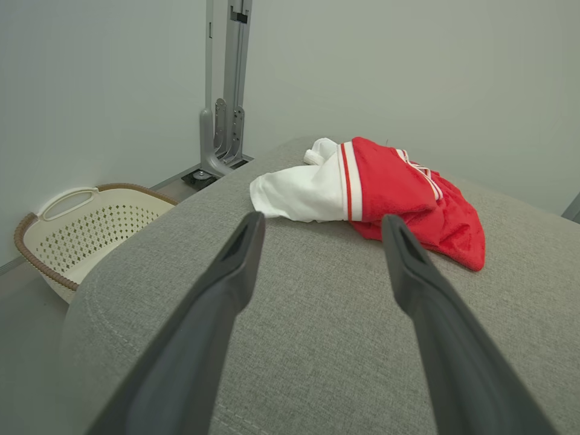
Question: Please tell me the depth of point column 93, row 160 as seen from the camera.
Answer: 569 millimetres

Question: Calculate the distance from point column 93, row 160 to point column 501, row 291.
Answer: 667 millimetres

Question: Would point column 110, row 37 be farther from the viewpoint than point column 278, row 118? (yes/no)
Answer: no

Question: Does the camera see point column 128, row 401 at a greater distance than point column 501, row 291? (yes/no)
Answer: no

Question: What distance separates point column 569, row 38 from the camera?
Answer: 470 millimetres

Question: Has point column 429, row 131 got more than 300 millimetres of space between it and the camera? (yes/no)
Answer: yes

